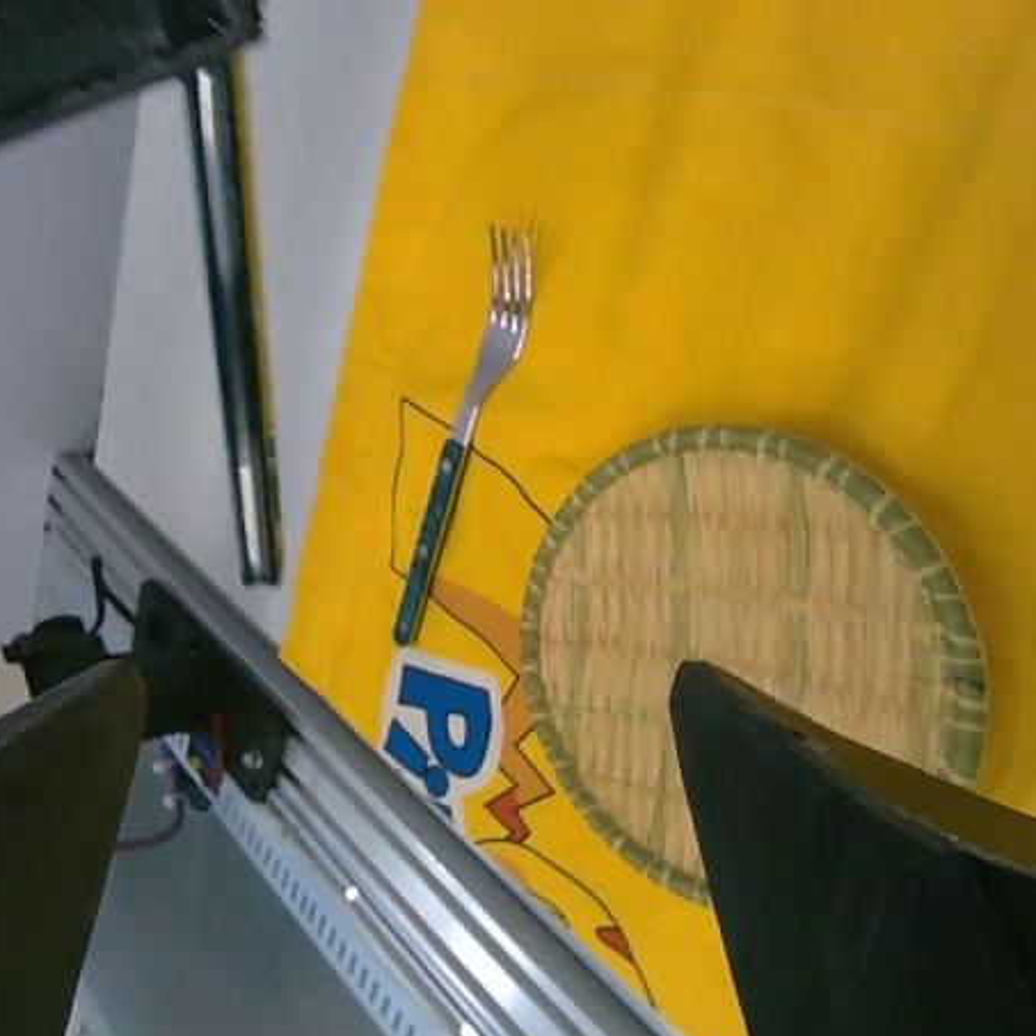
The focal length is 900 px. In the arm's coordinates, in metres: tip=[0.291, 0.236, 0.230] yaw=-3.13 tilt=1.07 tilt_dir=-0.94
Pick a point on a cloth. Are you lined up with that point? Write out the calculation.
Cloth: at (835, 222)
Going straight down, the gripper lands at: (869, 589)
Offset right in the image: about -0.019 m
Offset up in the image: about 0.121 m
Image right, in the arm's axes = (cos(yaw), sin(yaw)) = (cos(-3.13), sin(-3.13)) = (-1.000, -0.012)
Image up, in the arm's axes = (-sin(yaw), cos(yaw)) = (0.012, -1.000)
Move = offset right * image right + offset up * image up = -0.019 * (-1.000, -0.012) + 0.121 * (0.012, -1.000) = (0.020, -0.121) m
Goal = tip + move = (0.291, 0.236) + (0.020, -0.121) = (0.311, 0.115) m
Distance to move = sqrt(0.020^2 + (-0.121)^2) = 0.123 m
Lined up (within 0.02 m)? 0.123 >= 0.02, so no
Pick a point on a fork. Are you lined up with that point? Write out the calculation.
Fork: at (511, 261)
Going straight down, the gripper lands at: (869, 589)
Offset right in the image: about -0.163 m
Offset up in the image: about 0.134 m
Image right, in the arm's axes = (cos(yaw), sin(yaw)) = (cos(-3.13), sin(-3.13)) = (-1.000, -0.012)
Image up, in the arm's axes = (-sin(yaw), cos(yaw)) = (0.012, -1.000)
Move = offset right * image right + offset up * image up = -0.163 * (-1.000, -0.012) + 0.134 * (0.012, -1.000) = (0.165, -0.132) m
Goal = tip + move = (0.291, 0.236) + (0.165, -0.132) = (0.456, 0.104) m
Distance to move = sqrt(0.165^2 + (-0.132)^2) = 0.211 m
Lined up (within 0.02 m)? 0.211 >= 0.02, so no
